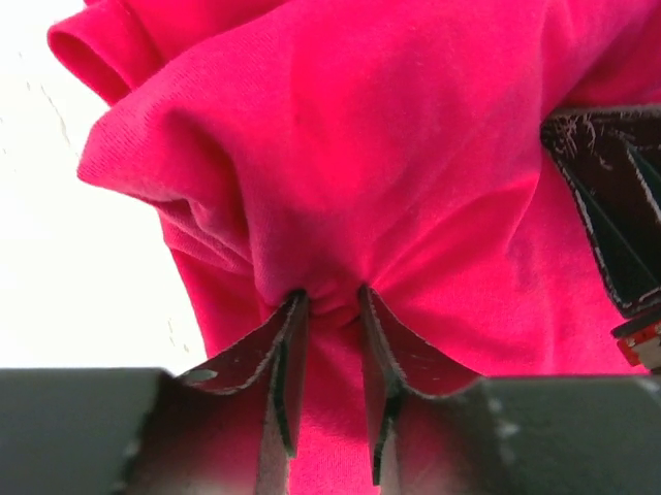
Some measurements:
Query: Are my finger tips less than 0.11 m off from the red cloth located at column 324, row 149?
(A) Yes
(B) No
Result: A
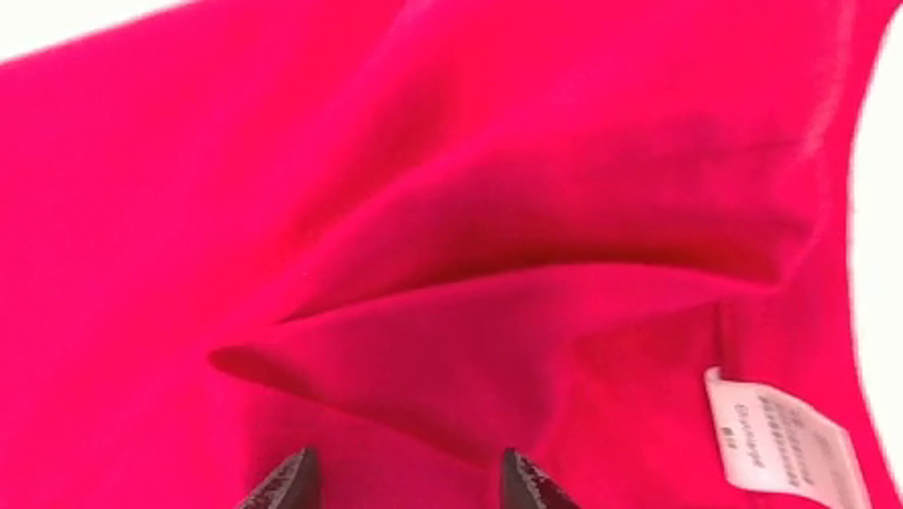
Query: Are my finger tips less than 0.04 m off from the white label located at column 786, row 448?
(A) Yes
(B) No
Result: B
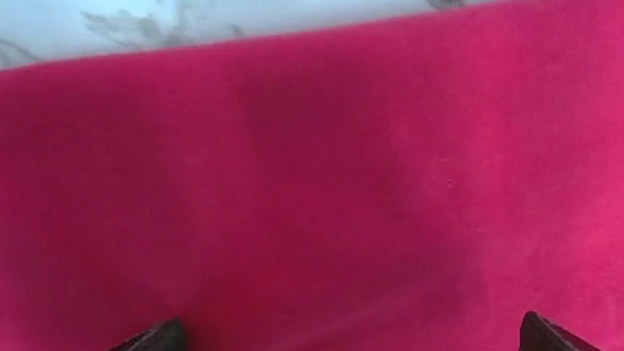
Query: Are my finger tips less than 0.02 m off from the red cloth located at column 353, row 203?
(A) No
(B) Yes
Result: A
